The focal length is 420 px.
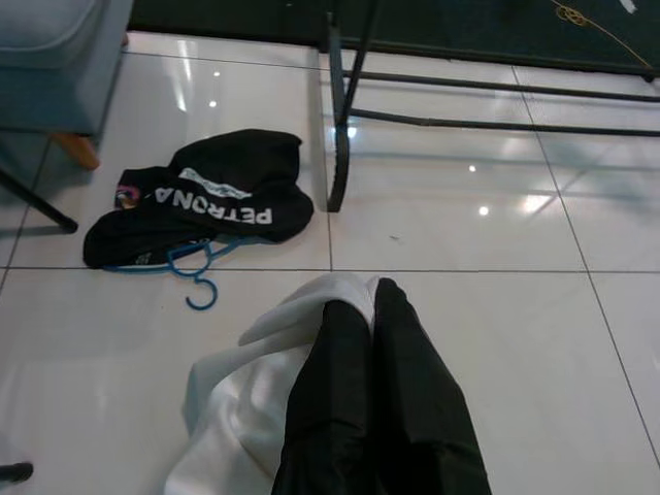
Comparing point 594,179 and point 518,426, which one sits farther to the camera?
point 594,179

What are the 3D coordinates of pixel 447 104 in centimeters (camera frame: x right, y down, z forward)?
(27.6, -34.4, 100.1)

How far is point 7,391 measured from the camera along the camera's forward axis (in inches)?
23.57

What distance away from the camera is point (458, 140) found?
97.4cm

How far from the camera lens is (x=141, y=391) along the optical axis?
2.070 ft

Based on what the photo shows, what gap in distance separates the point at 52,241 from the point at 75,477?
1.231 feet

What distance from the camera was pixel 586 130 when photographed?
95.0 cm

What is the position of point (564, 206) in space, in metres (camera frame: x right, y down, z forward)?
(0.531, -0.092, 0.945)

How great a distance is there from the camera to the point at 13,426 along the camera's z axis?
22.94 inches

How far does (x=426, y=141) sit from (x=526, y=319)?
1.453 ft

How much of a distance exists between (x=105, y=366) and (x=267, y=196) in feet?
1.265

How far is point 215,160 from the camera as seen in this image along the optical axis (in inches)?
30.66

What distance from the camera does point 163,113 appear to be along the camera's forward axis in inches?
33.84

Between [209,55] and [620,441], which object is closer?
[620,441]

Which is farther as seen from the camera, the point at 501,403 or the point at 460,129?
the point at 460,129

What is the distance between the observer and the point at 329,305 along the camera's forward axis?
8.8 centimetres

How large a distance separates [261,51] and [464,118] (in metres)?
0.513

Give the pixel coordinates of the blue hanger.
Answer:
(187, 270)
